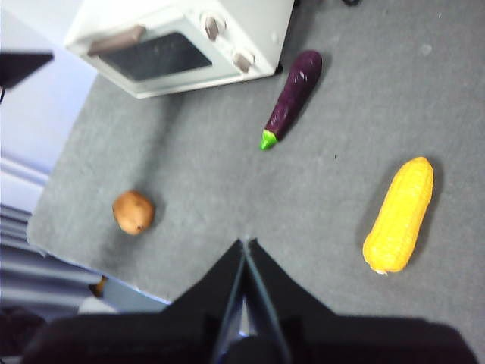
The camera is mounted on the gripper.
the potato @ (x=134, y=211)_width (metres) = 0.082
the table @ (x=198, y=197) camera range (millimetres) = 583
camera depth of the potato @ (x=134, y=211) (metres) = 0.580
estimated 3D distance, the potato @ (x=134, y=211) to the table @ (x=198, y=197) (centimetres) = 11.0
